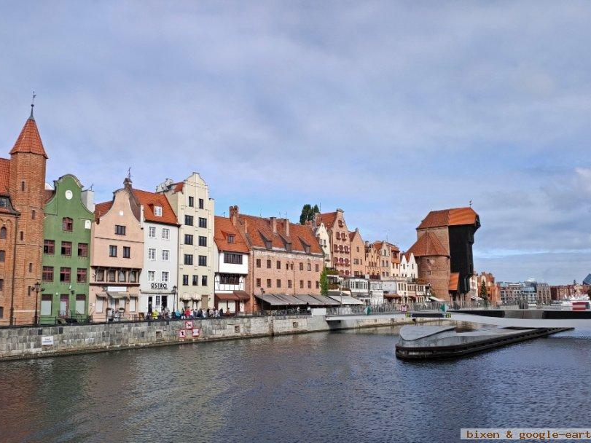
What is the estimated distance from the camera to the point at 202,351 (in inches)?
2225

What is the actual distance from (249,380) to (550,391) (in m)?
21.3

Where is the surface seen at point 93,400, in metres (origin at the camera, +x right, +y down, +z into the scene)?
(-12.28, 10.89, 32.64)

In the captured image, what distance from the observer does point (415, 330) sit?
61.8 meters

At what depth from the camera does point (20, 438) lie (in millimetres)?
25067

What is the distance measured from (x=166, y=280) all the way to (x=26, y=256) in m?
21.1

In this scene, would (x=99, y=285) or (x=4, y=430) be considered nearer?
(x=4, y=430)

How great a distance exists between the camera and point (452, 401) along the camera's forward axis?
34161 millimetres

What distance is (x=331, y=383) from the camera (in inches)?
1570

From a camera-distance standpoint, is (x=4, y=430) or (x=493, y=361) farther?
(x=493, y=361)

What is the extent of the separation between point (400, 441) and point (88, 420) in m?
16.3

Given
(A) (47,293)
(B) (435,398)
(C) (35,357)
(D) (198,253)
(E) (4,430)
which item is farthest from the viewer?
(D) (198,253)

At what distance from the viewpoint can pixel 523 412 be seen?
102ft

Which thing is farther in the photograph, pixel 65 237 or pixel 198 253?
pixel 198 253

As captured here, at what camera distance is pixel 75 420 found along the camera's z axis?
28244 mm

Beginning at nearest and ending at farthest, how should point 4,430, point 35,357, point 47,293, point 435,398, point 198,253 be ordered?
point 4,430, point 435,398, point 35,357, point 47,293, point 198,253

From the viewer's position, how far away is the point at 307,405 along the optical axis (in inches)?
1294

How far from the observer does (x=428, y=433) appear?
2688 centimetres

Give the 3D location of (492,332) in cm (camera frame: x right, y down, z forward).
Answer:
(2813, 1589, 7619)

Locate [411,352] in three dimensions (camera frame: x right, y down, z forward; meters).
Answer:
(11.83, 13.36, 54.49)

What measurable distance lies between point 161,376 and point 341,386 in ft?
45.4

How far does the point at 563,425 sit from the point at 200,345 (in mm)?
43368

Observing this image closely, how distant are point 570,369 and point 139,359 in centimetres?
3864
